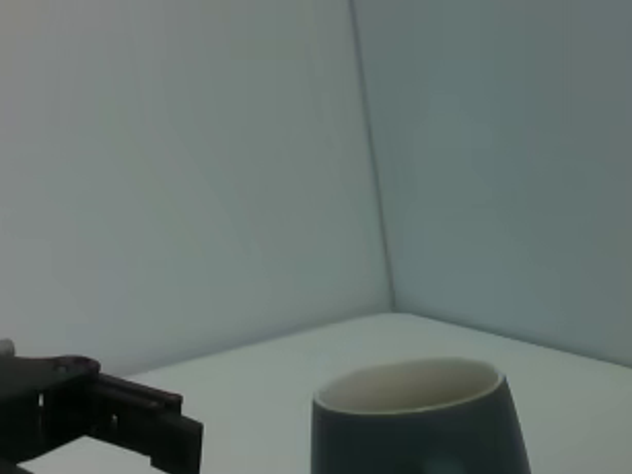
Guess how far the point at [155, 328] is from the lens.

94.8 cm

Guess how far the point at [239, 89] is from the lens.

96.3 cm

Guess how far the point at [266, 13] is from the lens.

96.7 cm

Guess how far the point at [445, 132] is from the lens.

91.8 cm

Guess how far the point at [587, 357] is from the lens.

82.1 cm

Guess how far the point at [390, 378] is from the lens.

55.0 cm

